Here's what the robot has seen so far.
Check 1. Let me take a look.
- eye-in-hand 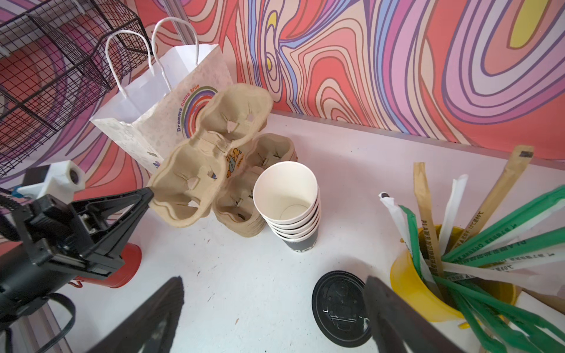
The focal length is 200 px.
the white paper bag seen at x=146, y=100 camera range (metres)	0.381
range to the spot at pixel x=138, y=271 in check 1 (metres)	0.455
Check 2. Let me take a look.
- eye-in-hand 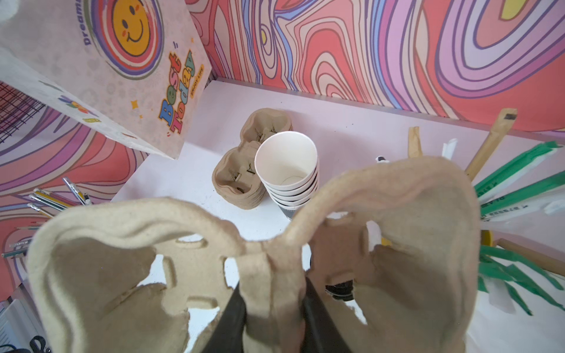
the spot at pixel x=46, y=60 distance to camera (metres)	0.183
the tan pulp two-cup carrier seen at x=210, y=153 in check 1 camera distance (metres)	0.260
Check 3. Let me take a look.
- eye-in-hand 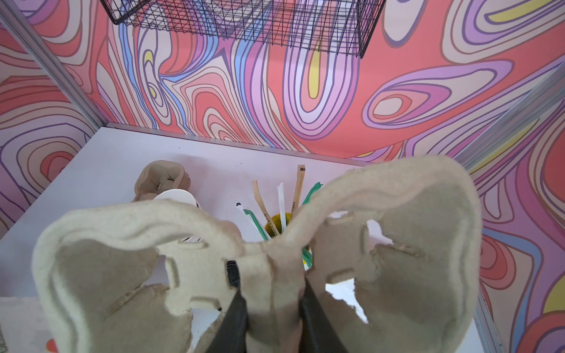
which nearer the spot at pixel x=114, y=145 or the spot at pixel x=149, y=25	spot at pixel x=149, y=25
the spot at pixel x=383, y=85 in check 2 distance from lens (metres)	0.501
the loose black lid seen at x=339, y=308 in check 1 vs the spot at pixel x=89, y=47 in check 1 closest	loose black lid seen at x=339, y=308 in check 1
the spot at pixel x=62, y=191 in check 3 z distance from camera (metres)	0.562
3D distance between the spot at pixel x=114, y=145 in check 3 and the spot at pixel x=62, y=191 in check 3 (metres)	0.184
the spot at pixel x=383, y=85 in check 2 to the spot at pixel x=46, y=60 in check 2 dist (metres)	0.596
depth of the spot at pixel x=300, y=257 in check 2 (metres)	0.074
